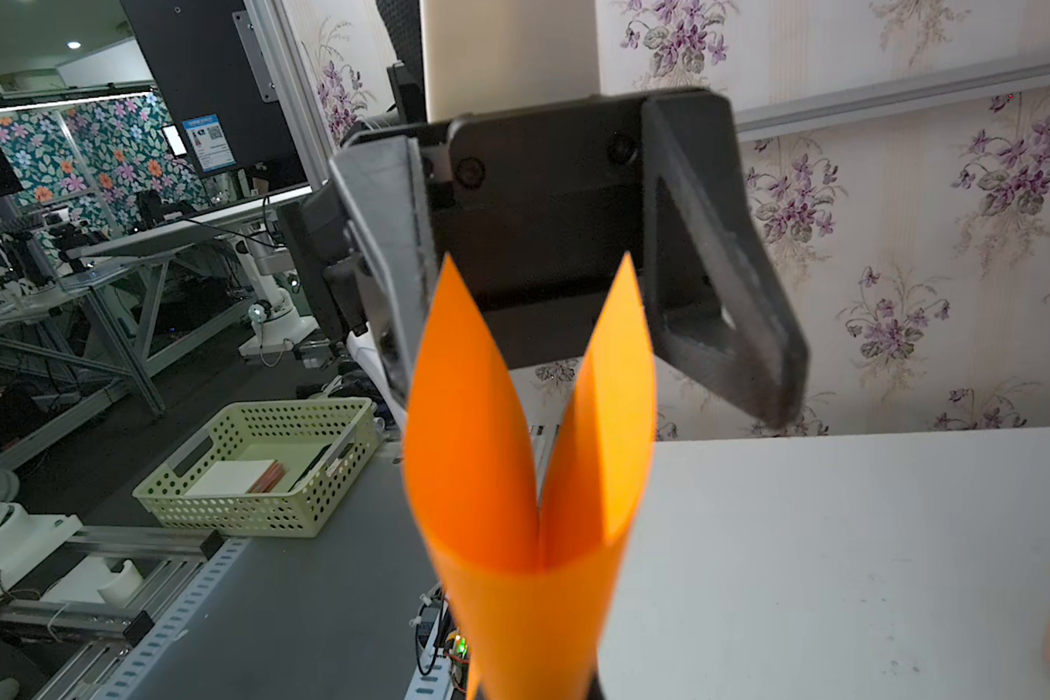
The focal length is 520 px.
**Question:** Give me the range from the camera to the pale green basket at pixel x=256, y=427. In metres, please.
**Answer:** 0.921 m

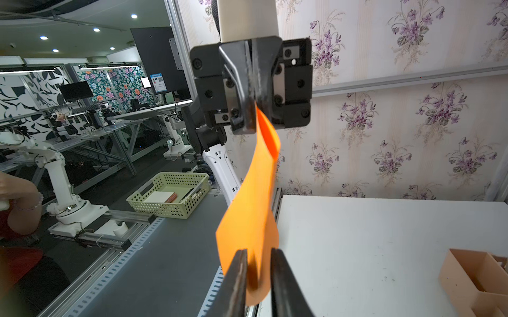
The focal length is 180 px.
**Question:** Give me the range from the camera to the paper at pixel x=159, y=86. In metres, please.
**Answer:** 0.755 m

